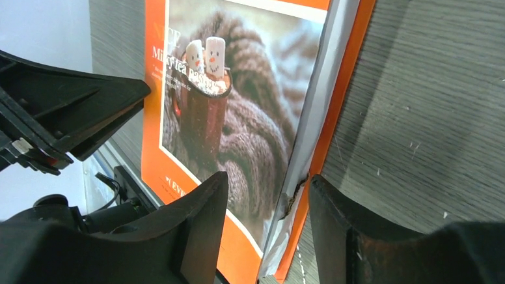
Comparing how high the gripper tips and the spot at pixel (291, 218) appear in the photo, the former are higher.
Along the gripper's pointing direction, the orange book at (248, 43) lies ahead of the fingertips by 5 centimetres.
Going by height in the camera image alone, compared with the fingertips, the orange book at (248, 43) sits higher.
